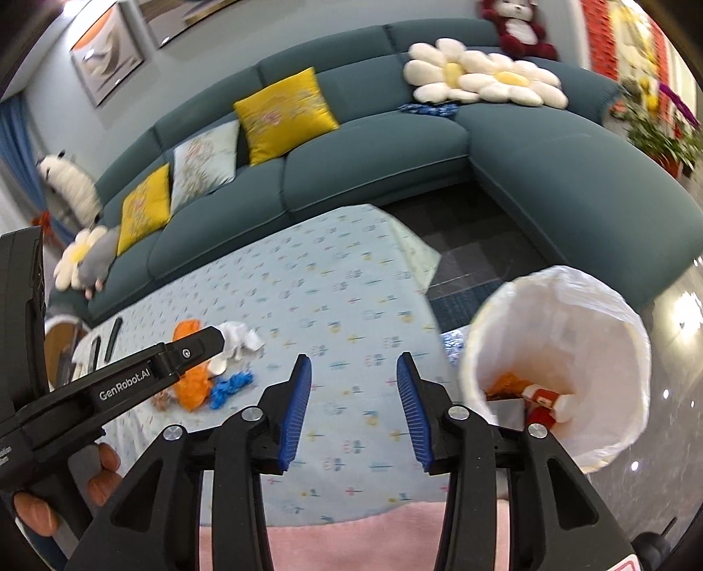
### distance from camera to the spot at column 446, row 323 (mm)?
About 798 mm.

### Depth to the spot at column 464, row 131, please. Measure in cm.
79.6 cm or so.

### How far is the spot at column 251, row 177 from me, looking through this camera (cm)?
I'd estimate 100.4 cm.

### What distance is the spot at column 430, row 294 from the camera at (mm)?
Maybe 888 mm.

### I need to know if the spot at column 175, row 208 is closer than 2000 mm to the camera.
yes

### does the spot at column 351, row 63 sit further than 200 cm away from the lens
no

